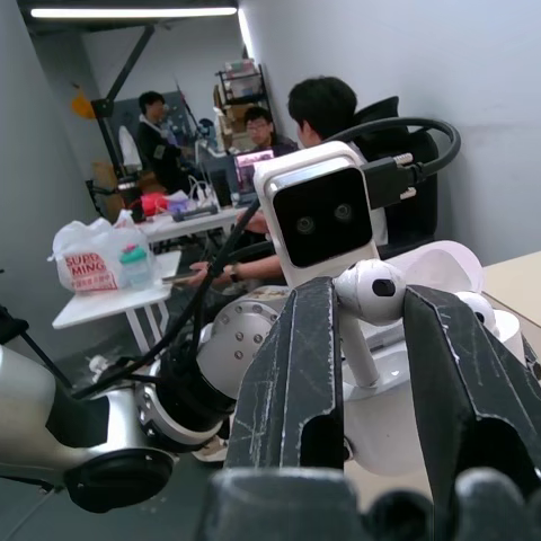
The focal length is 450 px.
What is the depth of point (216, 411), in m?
0.294
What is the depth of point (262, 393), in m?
0.063
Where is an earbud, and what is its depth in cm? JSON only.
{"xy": [371, 287], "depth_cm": 9.6}
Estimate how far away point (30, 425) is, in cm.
25.3
